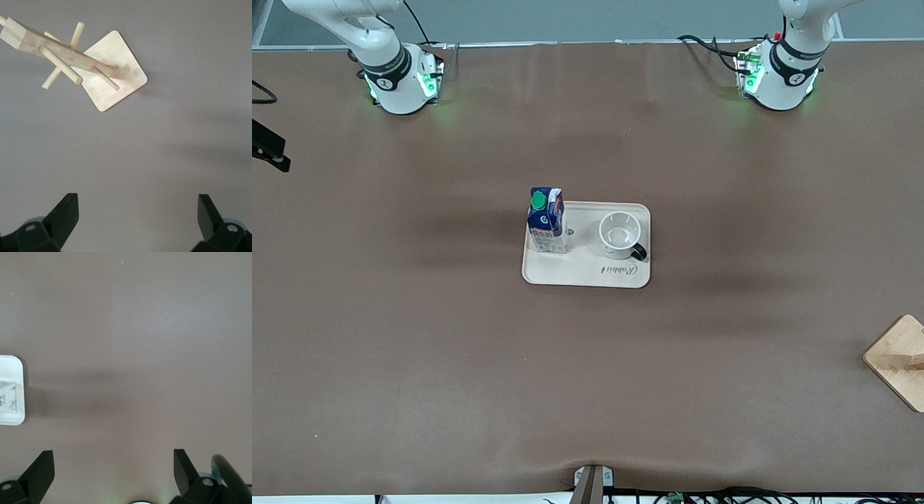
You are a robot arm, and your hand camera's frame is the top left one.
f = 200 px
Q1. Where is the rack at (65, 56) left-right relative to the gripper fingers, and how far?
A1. 11.9 cm to the left

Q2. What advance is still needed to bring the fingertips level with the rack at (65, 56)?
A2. approx. 15.8 cm

